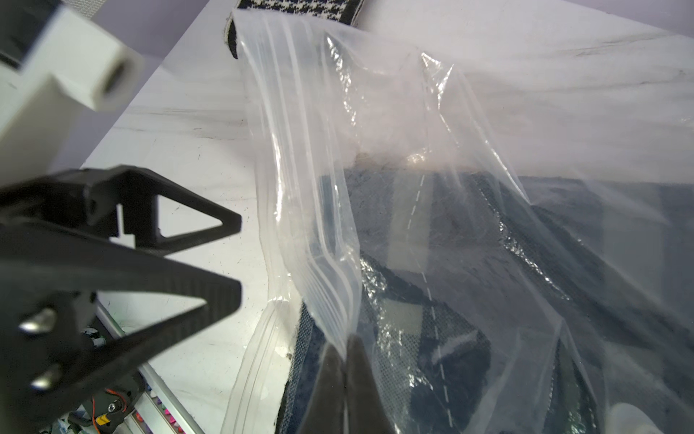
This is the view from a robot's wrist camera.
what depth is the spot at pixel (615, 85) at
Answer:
Depth: 0.308 metres.
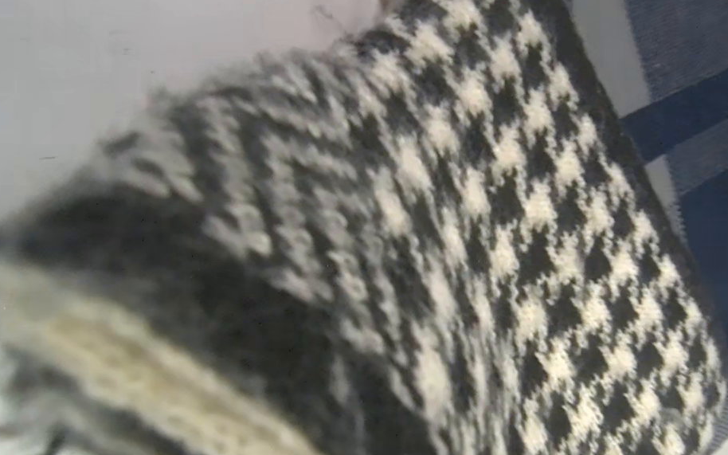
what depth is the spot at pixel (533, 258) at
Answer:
Depth: 0.167 metres.
